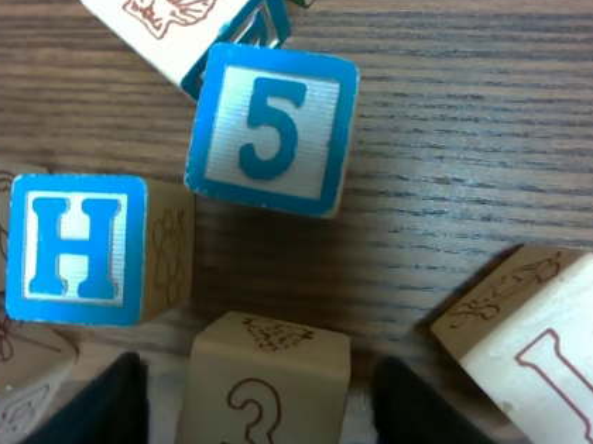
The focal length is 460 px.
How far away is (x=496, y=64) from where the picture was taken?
11.3 centimetres

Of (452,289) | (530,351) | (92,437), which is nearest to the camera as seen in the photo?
(92,437)

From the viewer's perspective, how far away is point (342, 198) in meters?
0.116

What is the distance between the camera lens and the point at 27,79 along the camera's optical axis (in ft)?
0.410

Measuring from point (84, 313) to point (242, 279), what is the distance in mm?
40

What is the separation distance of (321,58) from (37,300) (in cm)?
7.5

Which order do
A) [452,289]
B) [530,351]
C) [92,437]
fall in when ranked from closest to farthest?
1. [92,437]
2. [530,351]
3. [452,289]

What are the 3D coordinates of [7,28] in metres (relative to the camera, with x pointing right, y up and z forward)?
(-0.084, 0.056, 0.126)

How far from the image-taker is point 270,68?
87 mm

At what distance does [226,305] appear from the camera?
0.387 ft

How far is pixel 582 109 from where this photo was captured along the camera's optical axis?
11.1 cm

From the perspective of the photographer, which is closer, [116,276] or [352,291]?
[116,276]

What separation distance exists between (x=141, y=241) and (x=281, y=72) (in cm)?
4.3

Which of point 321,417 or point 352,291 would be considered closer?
point 321,417

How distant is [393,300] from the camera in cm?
11.4

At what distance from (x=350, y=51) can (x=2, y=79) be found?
0.326ft

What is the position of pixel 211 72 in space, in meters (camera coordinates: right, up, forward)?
(-0.017, 0.029, 0.088)

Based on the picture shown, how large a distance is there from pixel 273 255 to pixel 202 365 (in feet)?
0.122

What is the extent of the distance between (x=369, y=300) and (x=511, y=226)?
38 mm

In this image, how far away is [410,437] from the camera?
7.5 centimetres

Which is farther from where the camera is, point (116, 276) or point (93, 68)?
point (93, 68)

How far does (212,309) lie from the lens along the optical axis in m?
0.118

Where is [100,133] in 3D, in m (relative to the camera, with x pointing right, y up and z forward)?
(-0.054, 0.024, 0.122)
